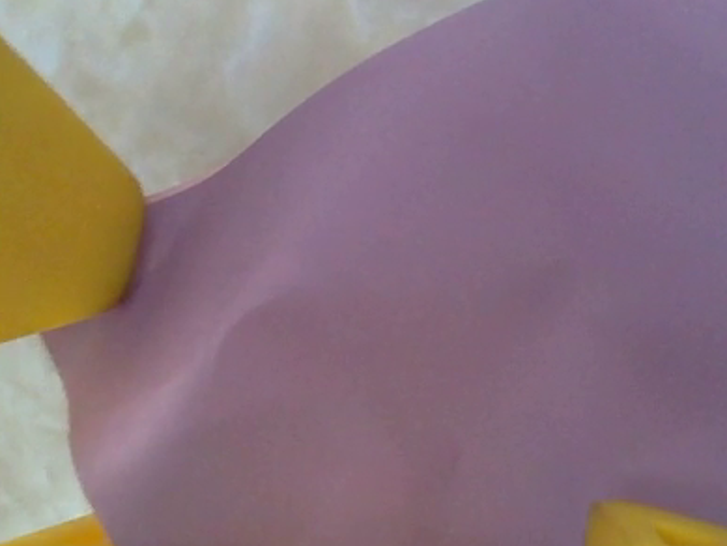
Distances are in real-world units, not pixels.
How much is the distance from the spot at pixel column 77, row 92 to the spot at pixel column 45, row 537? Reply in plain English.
~21.2 centimeters
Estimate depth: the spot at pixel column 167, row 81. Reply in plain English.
The spot at pixel column 167, row 81 sits about 23.9 centimeters away.
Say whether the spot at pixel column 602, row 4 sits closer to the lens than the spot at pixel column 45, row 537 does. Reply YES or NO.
NO
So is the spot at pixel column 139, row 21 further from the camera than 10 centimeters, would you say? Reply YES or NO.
YES
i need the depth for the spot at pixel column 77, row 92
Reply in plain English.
25.9 centimeters, roughly.
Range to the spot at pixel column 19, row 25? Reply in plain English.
I'd say 27.8 centimeters.
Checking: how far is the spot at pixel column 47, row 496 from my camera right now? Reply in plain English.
I'd say 25.3 centimeters.
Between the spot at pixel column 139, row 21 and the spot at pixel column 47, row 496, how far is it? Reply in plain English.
I get 16.5 centimeters.
